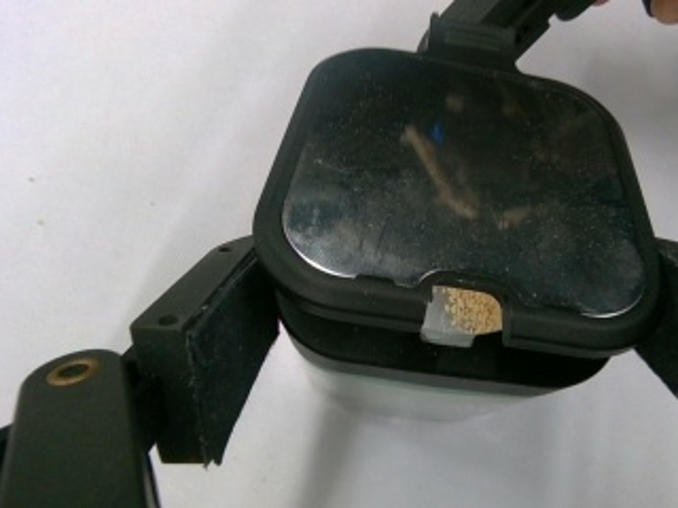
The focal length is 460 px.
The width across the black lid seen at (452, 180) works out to 0.07 m.
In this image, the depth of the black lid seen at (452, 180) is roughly 0.08 m.
